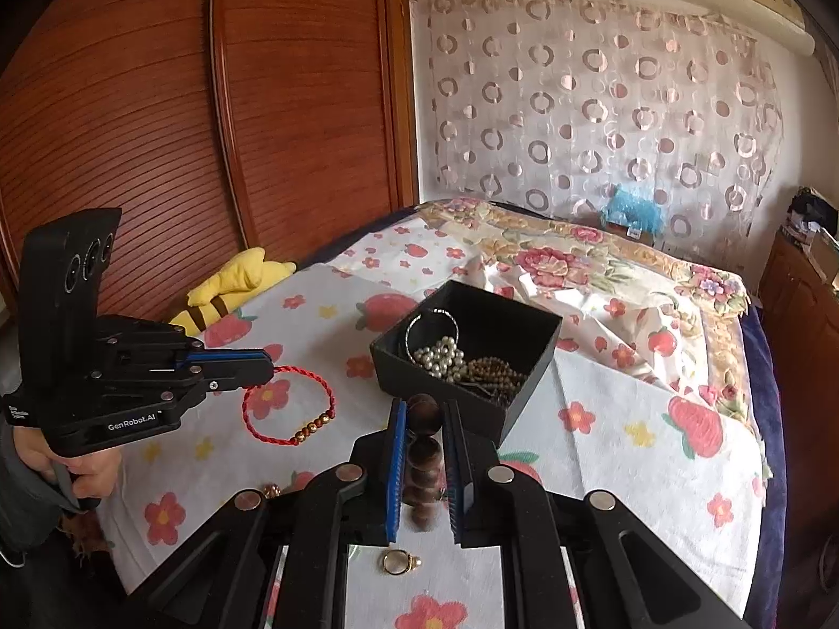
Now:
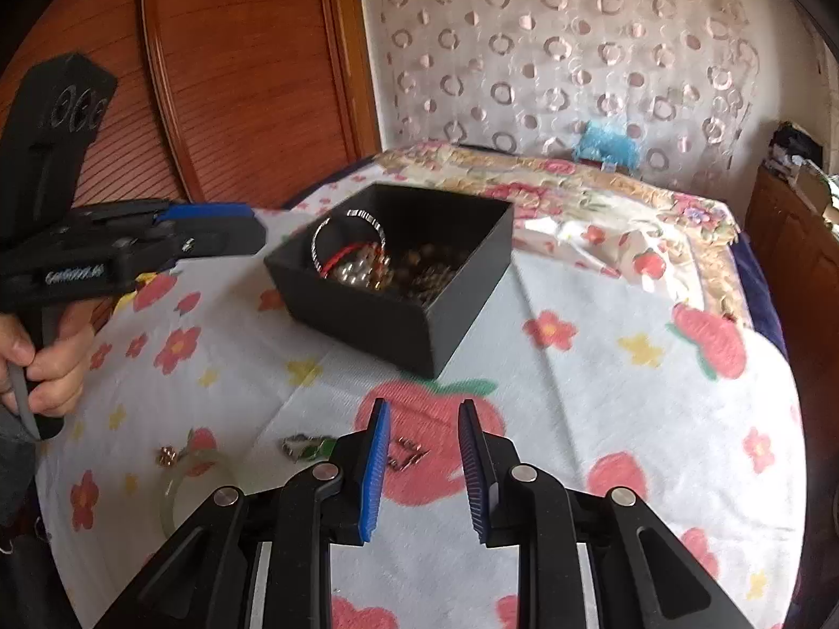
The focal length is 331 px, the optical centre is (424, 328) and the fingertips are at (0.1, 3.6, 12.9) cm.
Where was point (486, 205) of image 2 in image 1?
[542, 319]
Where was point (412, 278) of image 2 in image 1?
[482, 371]
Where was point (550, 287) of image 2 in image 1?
[579, 381]
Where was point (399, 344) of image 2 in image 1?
[476, 427]
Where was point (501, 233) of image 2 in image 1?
[551, 343]
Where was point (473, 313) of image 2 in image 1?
[525, 402]
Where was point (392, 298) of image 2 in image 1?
[476, 395]
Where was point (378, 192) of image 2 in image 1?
[452, 289]
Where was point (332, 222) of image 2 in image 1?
[421, 319]
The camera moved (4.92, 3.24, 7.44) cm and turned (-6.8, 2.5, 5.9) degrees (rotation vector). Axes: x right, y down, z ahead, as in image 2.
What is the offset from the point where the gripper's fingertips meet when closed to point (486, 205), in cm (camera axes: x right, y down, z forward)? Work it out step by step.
Same point in image 1: (542, 319)
Lens distortion: too large to triangulate
Estimated depth: about 22.3 cm
Right of the camera: about 4.5 cm
Down from the camera: about -8.8 cm
From the fingertips = (right, down, depth) - fingertips = (4.5, -8.8, 22.3) - (0.1, 3.6, 12.9) = (4.4, -12.4, 9.4) cm
Would the fingertips close on that exact spot? no
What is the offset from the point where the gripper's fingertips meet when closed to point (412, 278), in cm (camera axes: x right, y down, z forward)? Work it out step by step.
Same point in image 1: (482, 371)
Lens distortion: small
Corrected for the turn = (482, 371) rotated by (6.8, -2.5, -5.9) degrees = (469, 326)
Disparity in x = 469 - 412 = 57 px
Pixels from centre = 469 - 424 = 45 px
Depth = (focal length * move right - pixels from centre * move ahead) / disparity = (331 * 4.92 - 45 * 7.44) / 57 = (1628.52 - 334.8) / 57 = 1293.72 / 57 = 22.7 cm
Right of the camera = (x - centre x) * depth / focal length = (412 - 424) * 22.7 / 331 = -0.8 cm
Down from the camera = (y - centre y) * depth / focal length = (278 - 328) * 22.7 / 331 = -3.4 cm
From the fingertips = (right, down, depth) - fingertips = (-0.8, -3.4, 22.7) - (0.1, 3.6, 12.9) = (-0.9, -7.0, 9.8) cm
Would the fingertips close on that exact spot? no
